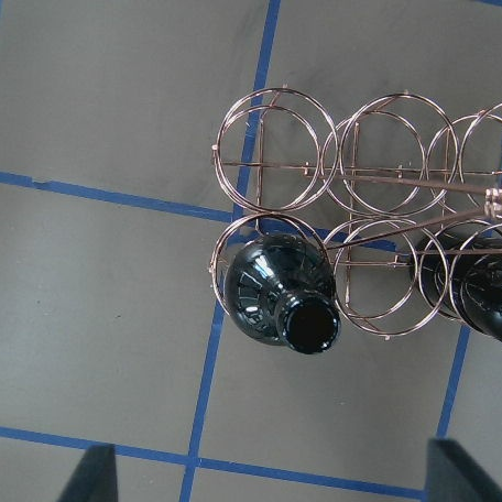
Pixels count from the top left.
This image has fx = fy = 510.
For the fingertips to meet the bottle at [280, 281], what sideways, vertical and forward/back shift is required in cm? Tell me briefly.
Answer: 1.6 centimeters to the right, 3.6 centimeters up and 13.9 centimeters forward.
